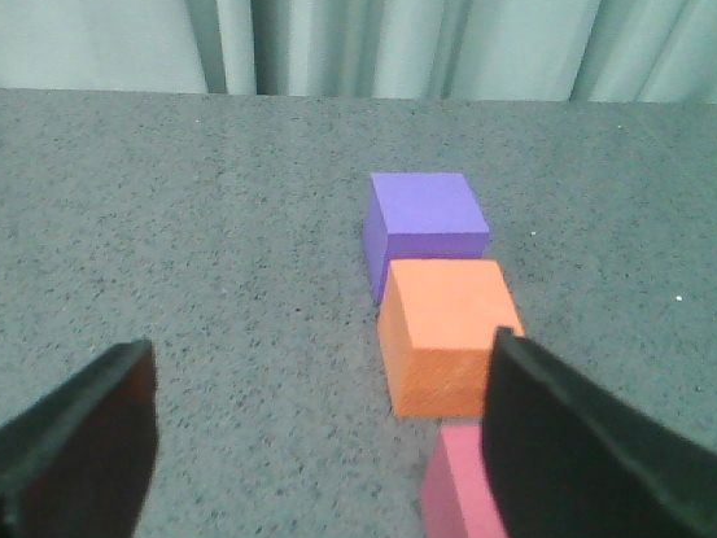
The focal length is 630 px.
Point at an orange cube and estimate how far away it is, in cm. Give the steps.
Location: (446, 339)
Opposite edges: (450, 259), (450, 415)
Size in pixels = 415 − 259 = 156 px
True size ≈ 8.2 cm
Depth = focal length × true size / size in pixels = 630 × 8.2 / 156 = 33.1 cm
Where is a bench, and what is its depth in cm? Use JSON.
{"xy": [162, 235], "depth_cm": 43.8}
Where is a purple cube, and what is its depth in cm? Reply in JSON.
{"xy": [425, 222], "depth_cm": 37.2}
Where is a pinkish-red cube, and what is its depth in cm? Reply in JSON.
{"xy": [467, 506], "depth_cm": 24.2}
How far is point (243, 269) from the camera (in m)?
0.418
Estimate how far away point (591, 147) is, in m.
0.559
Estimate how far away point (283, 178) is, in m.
0.497
